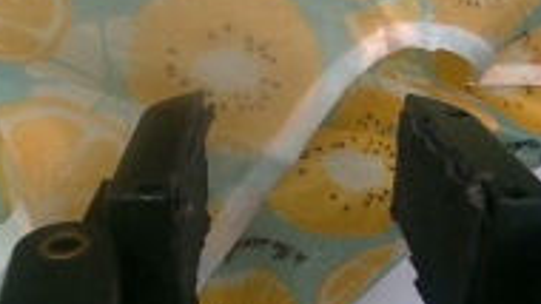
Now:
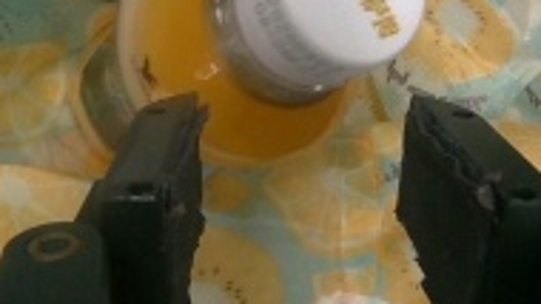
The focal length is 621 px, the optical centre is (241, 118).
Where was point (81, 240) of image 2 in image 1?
on the gripper
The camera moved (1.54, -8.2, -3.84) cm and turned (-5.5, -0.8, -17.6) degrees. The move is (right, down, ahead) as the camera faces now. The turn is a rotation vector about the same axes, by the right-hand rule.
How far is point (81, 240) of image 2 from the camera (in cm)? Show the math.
Same point in image 1: it moves with the camera, so can't triangulate
Depth by eye ≈ 7.1 cm
